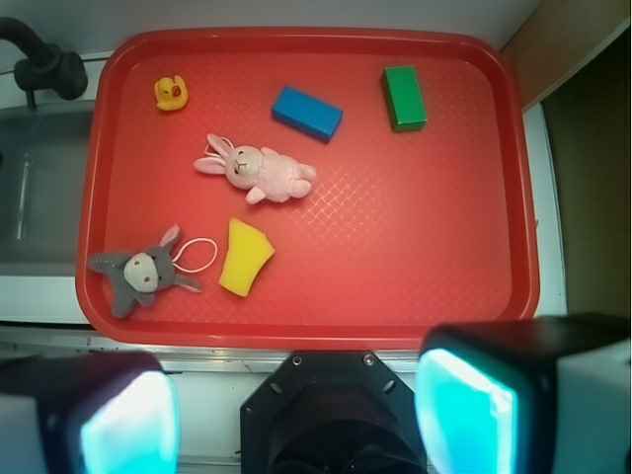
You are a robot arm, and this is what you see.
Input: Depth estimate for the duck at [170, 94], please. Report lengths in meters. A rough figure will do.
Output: Approximately 0.29 meters.
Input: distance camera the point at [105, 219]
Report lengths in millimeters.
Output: About 286 millimeters.
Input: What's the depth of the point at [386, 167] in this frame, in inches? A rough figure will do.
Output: Its depth is about 12 inches.
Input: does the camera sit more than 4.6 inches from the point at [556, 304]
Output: Yes.
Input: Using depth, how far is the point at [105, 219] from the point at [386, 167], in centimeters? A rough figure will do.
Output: Estimated: 26 centimeters.
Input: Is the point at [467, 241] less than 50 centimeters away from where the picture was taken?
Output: Yes.
